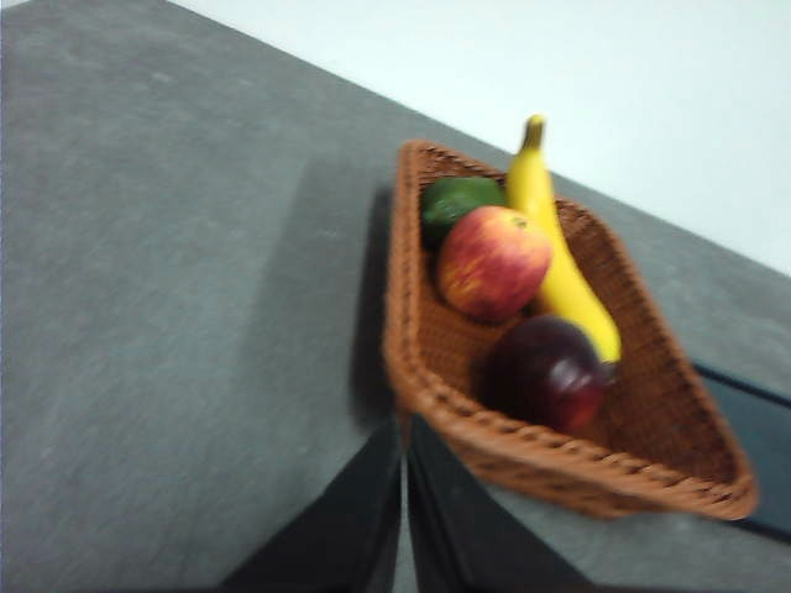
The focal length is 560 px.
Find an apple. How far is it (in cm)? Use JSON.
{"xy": [496, 253], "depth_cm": 33.7}
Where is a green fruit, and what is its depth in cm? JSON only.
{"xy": [449, 198], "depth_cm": 39.8}
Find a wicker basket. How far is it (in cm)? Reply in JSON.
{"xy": [658, 450], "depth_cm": 31.2}
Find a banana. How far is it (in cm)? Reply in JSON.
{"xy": [564, 295], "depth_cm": 37.8}
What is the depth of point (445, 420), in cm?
22.1
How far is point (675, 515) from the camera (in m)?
0.33
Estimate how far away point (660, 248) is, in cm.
70.2
